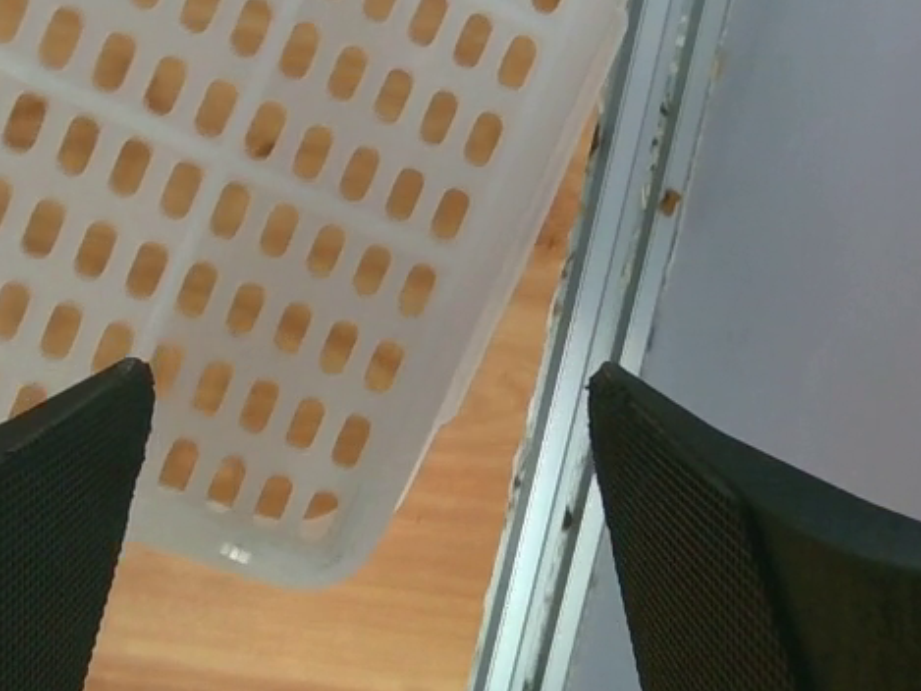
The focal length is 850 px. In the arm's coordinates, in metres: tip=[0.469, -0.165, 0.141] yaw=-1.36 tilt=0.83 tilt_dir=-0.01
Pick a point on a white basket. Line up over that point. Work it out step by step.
White basket: at (69, 87)
Spot straight below the gripper: (297, 311)
Gap right in the image: about -0.064 m
Gap up in the image: about 0.066 m
Image right, in the arm's axes = (cos(yaw), sin(yaw)) = (cos(-1.36), sin(-1.36)) = (0.209, -0.978)
Image up, in the arm's axes = (-sin(yaw), cos(yaw)) = (0.978, 0.209)
Move = gap right * image right + gap up * image up = -0.064 * (0.209, -0.978) + 0.066 * (0.978, 0.209) = (0.051, 0.076) m
Target = tip + move = (0.469, -0.165) + (0.051, 0.076) = (0.520, -0.089) m
Distance to move = sqrt(0.051^2 + 0.076^2) = 0.092 m
Lined up before moving (within 0.02 m)? 0.092 >= 0.02, so no
